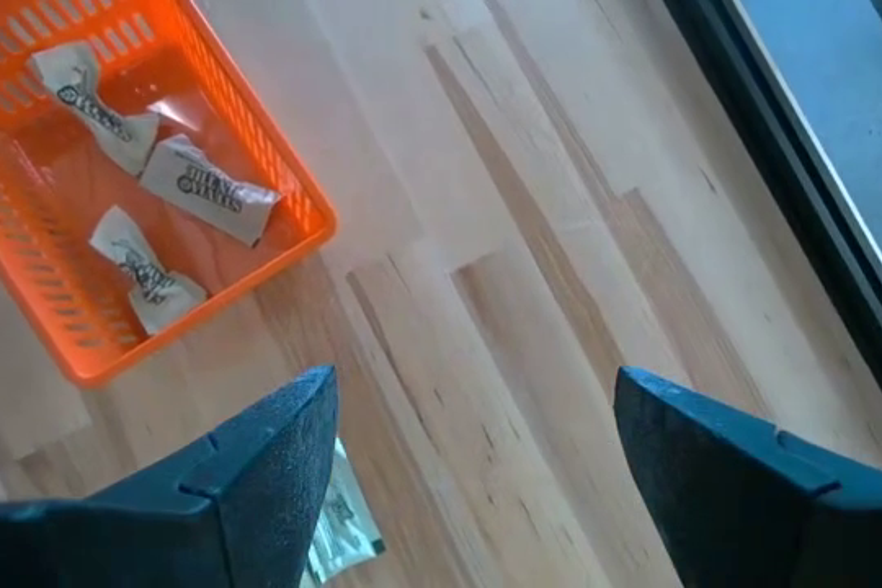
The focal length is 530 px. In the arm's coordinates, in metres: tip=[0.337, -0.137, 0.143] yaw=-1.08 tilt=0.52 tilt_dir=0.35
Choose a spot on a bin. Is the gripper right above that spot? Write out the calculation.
Bin: pixel (0, 245)
Where the gripper would land: (430, 382)
Offset right in the picture ≈ -0.162 m
Offset up in the picture ≈ 0.048 m
Picture right, in the arm's axes = (cos(yaw), sin(yaw)) = (cos(-1.08), sin(-1.08)) = (0.471, -0.882)
Picture up, in the arm's axes = (-sin(yaw), cos(yaw)) = (0.882, 0.471)
Move = offset right × picture right + offset up × picture up = -0.162 × (0.471, -0.882) + 0.048 × (0.882, 0.471) = (-0.034, 0.165) m
Goal = tip + move = (0.337, -0.137) + (-0.034, 0.165) = (0.303, 0.028) m
Distance to move = √((-0.034)² + 0.165²) = 0.168 m
Lined up (within 0.02 m)? 0.168 ≥ 0.02, so no
